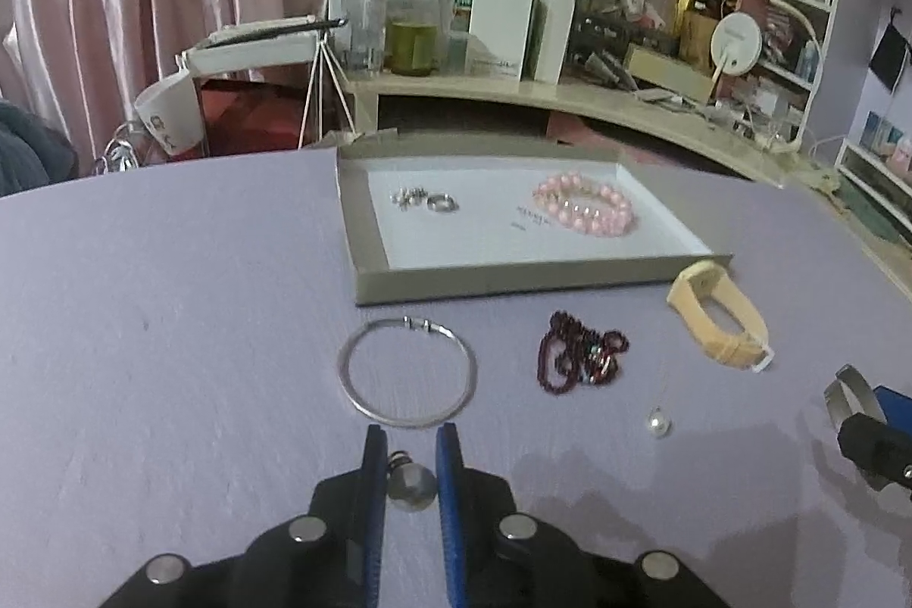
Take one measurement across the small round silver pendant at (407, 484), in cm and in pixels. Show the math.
Real size ≈ 1.2 cm
Opposite edges: (395, 502), (422, 464)
Size in the image = √((422 − 395)² + (502 − 464)²) = 47 px
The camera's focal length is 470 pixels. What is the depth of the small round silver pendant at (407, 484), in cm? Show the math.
Depth = focal length × real size ÷ size in the image = 470 × 1.2 ÷ 47 = 12.0 cm
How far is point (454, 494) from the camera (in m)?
0.09
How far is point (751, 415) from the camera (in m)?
0.22
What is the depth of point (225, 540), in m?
0.17
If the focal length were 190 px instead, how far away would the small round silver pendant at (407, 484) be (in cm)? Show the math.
Depth = focal length × real size ÷ size in the image = 190 × 1.2 ÷ 47 = 4.9 cm
